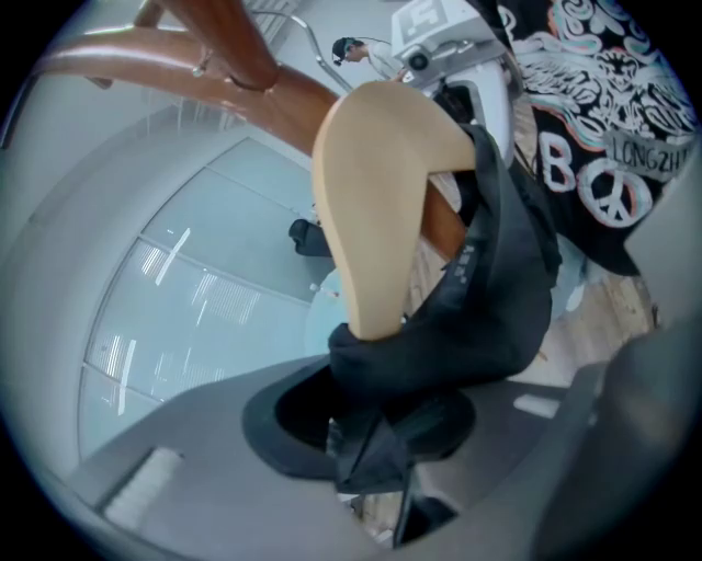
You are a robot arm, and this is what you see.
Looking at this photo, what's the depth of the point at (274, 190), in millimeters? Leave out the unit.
1851
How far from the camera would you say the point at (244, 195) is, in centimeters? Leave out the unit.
156.1
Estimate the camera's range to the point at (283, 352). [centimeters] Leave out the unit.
133.9
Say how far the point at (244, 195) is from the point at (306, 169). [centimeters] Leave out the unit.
124.9
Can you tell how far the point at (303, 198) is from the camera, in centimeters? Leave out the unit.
211.2
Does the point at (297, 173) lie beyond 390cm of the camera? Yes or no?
No.
